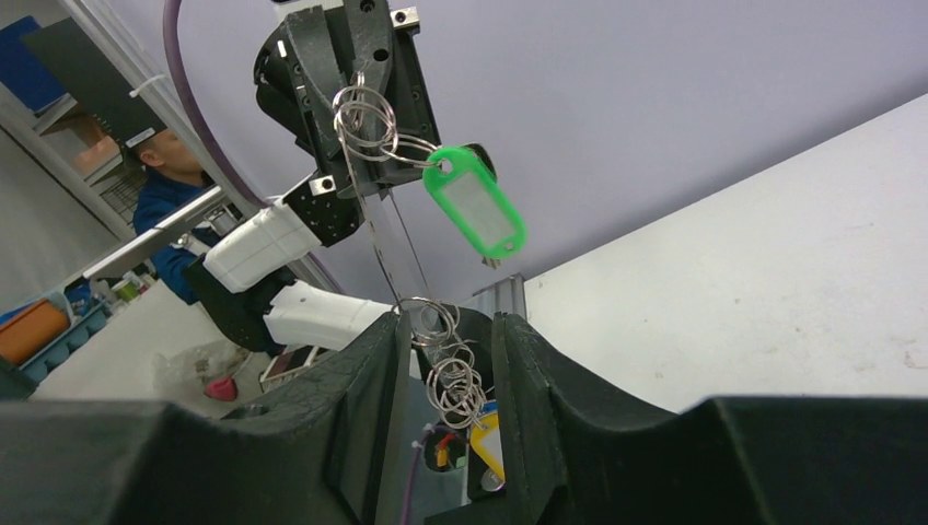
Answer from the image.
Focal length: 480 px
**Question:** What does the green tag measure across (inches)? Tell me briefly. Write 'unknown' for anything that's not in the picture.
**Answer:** The width across the green tag works out to 0.9 inches.

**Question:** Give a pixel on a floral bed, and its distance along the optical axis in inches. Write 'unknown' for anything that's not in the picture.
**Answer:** unknown

